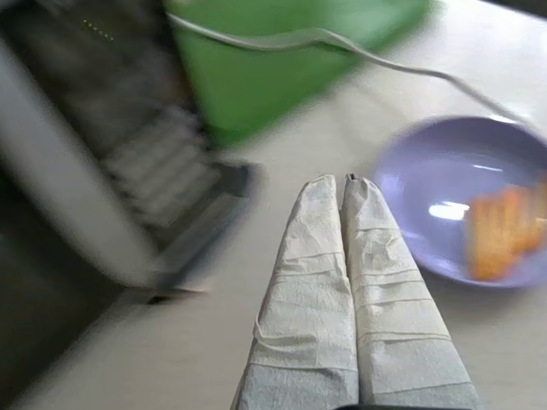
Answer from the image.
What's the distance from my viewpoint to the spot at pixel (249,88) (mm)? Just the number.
570
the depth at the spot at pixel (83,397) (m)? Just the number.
0.385
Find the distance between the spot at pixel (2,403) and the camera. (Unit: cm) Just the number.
32.6
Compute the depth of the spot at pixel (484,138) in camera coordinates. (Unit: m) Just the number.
0.475
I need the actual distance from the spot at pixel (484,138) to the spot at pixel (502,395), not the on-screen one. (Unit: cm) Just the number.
26.5
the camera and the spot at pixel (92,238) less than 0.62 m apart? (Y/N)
Y.
